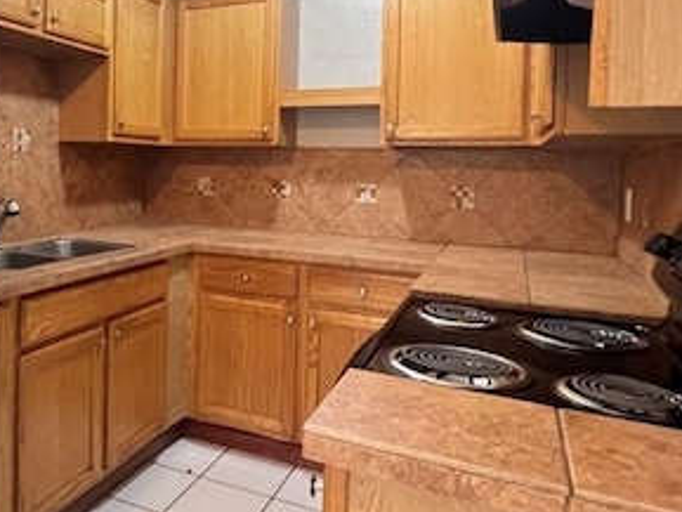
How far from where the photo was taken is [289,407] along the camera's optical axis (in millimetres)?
2493

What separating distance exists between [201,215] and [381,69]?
47.0 inches

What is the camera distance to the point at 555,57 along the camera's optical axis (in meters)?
1.82

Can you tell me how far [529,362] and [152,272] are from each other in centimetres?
149

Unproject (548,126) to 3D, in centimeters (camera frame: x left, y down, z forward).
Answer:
(-59, -41, 192)

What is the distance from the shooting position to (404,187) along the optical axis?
2848mm

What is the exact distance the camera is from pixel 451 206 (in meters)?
2.83

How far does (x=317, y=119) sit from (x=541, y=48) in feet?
3.83

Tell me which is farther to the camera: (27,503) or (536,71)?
(536,71)

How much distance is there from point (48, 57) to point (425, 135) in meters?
1.68

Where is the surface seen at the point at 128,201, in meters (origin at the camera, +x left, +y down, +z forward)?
(1.17, -0.30, 2.97)

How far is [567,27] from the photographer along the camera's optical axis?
1512 millimetres

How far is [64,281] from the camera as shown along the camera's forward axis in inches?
66.7

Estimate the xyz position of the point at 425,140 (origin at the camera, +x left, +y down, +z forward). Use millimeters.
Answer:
(-315, -496, 2505)

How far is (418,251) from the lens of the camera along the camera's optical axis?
258 centimetres

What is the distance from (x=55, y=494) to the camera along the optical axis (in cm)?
178

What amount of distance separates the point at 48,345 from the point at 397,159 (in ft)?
5.89

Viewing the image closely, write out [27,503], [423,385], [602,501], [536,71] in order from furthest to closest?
[536,71], [27,503], [423,385], [602,501]

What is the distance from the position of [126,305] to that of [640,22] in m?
1.79

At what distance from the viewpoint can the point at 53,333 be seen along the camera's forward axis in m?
1.70

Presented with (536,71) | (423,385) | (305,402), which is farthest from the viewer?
(305,402)

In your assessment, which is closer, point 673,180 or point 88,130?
point 673,180
